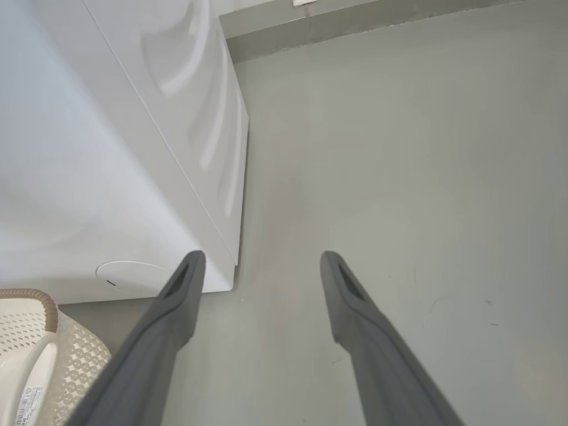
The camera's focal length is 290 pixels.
From where the picture was taken, the surface at 445,173 is about 17.7 in away.
From the viewpoint of this photo, the surface at 397,206 is 17.0 in away.
The range from the camera to the surface at 342,154 is 20.2 in.
From the look of it, the surface at 293,340 is 13.7 in from the camera.
The segment joining the surface at 290,184 and the surface at 293,340 has a length of 9.8 in.
